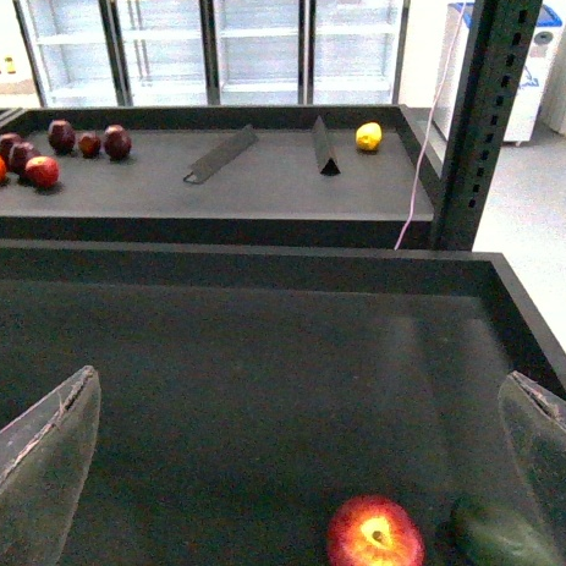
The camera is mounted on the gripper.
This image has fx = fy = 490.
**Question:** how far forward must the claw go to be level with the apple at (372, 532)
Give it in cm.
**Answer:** 16.9 cm

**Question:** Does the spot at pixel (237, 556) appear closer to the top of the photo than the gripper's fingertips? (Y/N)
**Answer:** N

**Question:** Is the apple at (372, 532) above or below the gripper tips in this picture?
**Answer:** below

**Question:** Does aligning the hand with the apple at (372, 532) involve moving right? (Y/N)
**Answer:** Y

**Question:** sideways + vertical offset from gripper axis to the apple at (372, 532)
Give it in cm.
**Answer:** right 8.6 cm; down 31.8 cm

